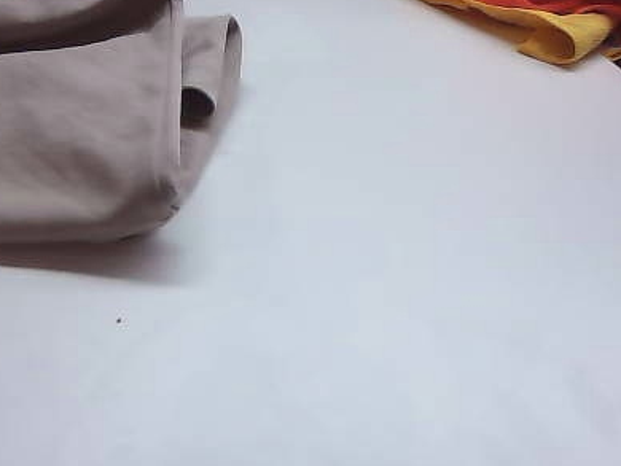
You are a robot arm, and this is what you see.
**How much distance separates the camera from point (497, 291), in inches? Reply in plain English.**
Estimated at 12.6 in.

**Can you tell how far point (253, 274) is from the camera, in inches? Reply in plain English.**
I'd estimate 12.1 in.

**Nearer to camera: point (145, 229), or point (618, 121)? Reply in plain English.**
The closer one is point (145, 229).

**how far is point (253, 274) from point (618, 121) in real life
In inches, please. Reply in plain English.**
Best guess: 11.9 in.

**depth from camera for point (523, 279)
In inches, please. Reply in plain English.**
Depth: 13.0 in.

